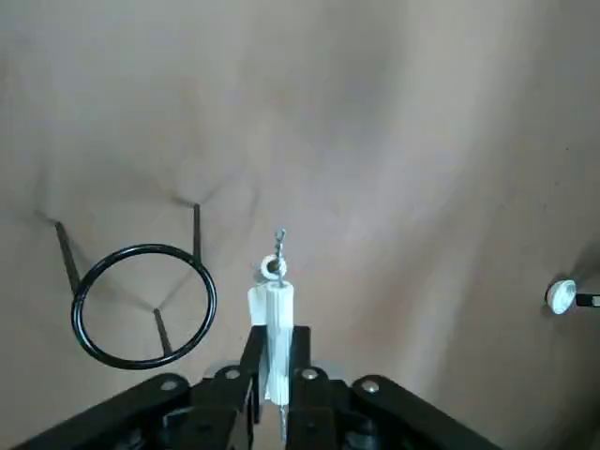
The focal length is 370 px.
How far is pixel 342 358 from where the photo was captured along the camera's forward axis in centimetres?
47.1

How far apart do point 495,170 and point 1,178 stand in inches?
21.96

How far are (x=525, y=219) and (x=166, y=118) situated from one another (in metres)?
0.547

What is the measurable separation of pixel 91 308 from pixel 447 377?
1.735 ft

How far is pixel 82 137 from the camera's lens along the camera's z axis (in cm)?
28.5

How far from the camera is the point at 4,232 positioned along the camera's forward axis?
278 millimetres

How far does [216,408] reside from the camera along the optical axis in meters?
0.086

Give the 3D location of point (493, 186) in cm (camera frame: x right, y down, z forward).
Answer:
(27.6, -6.4, 52.0)

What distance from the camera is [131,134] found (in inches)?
11.82

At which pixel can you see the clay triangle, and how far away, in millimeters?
(280, 322), 146 millimeters

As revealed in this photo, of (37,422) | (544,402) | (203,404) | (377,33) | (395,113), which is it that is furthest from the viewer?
(544,402)

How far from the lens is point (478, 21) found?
0.433 m

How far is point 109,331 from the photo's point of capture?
1.088ft

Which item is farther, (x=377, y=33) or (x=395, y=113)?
(x=395, y=113)

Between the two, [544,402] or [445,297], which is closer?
[445,297]

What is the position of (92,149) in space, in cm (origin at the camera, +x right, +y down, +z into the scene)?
(-16.8, -6.5, 29.0)

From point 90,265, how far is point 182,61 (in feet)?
0.627

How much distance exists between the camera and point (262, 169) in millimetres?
359
